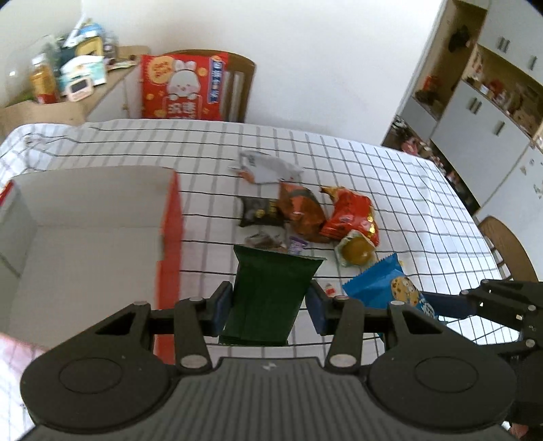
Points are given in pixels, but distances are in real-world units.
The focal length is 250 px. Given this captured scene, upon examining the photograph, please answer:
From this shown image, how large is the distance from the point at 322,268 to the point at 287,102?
1.033 m

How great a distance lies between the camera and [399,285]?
168 mm

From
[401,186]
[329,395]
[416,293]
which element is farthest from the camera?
[401,186]

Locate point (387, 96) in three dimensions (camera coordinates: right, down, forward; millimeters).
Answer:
(632, -695, 1130)

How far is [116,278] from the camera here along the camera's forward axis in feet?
0.941

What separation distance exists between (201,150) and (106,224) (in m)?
0.240

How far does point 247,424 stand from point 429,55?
3.371 metres

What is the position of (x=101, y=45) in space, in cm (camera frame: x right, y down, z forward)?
(-64.8, -69.9, 63.0)

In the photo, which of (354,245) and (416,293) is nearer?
(416,293)

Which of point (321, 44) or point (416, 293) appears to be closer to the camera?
point (416, 293)

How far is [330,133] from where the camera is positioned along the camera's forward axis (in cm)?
130.4

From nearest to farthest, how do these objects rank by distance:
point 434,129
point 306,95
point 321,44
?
point 321,44 < point 306,95 < point 434,129

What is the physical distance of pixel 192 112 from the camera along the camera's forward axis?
943mm

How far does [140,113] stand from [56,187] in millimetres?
791

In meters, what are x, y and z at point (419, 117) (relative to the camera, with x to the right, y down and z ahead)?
(1.733, -1.254, 2.350)

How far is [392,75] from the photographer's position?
102.7 cm

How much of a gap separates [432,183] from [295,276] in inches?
24.78

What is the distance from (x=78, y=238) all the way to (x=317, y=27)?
1.152 m

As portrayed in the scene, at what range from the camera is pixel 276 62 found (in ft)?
3.204

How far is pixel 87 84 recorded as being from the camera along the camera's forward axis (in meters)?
0.506

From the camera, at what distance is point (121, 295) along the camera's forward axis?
275 mm

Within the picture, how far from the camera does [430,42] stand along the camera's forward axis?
186.1 cm

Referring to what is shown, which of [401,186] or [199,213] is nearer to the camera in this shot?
[199,213]
